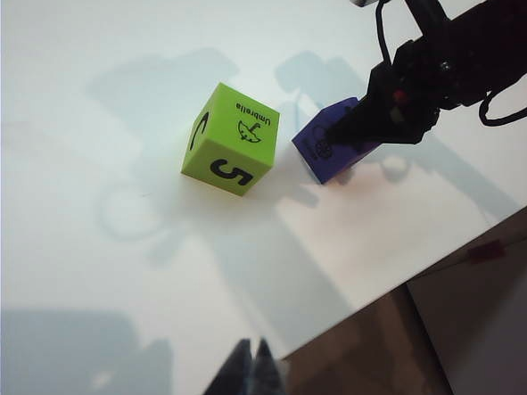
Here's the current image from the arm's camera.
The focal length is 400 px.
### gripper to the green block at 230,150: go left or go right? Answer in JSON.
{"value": "left"}

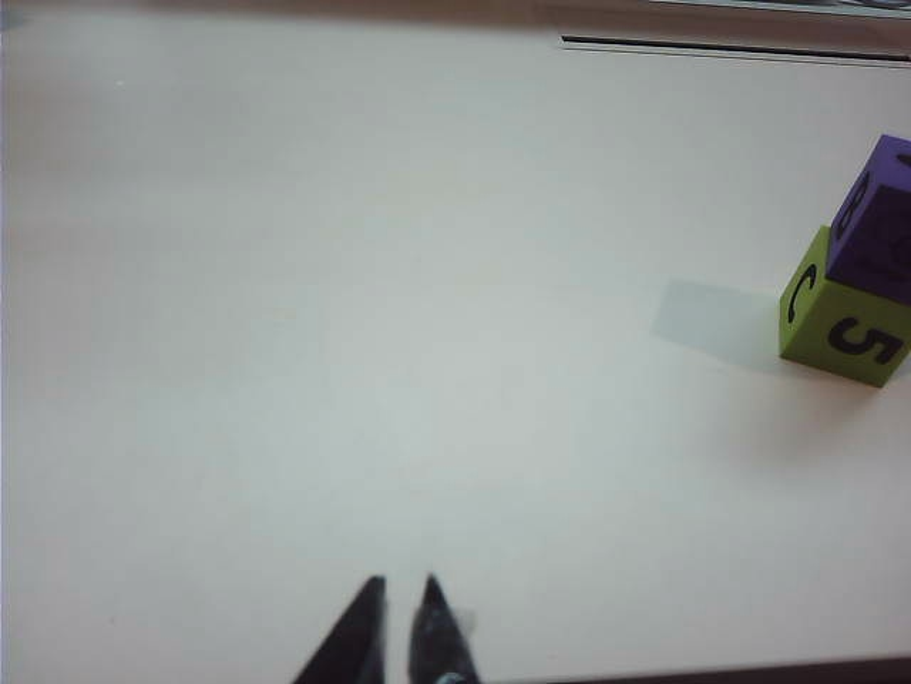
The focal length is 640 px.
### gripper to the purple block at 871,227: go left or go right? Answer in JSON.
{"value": "right"}

